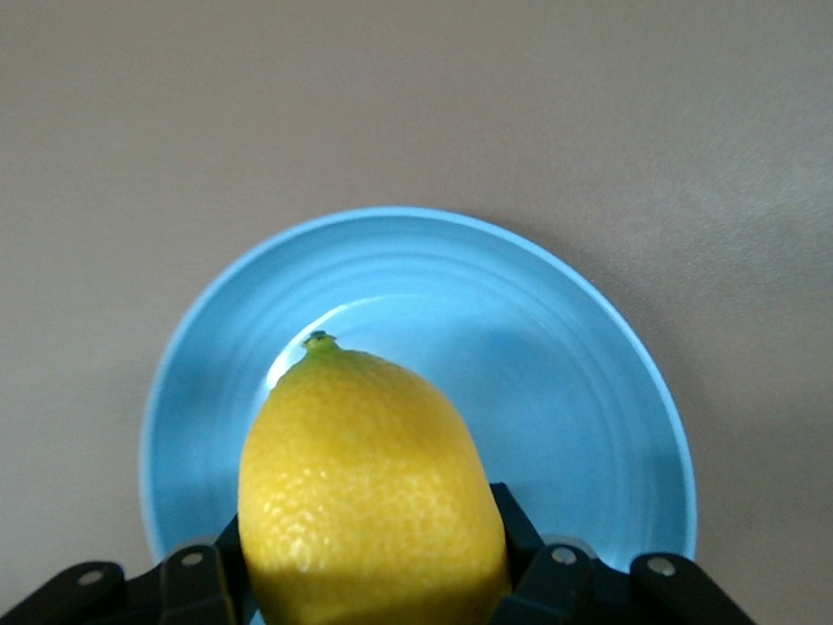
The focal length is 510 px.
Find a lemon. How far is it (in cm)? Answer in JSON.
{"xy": [372, 483], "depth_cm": 11.7}
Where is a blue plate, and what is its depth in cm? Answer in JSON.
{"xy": [585, 389], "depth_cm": 17.1}
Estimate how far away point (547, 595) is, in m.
0.092
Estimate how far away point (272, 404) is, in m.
0.139
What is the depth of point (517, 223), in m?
0.186
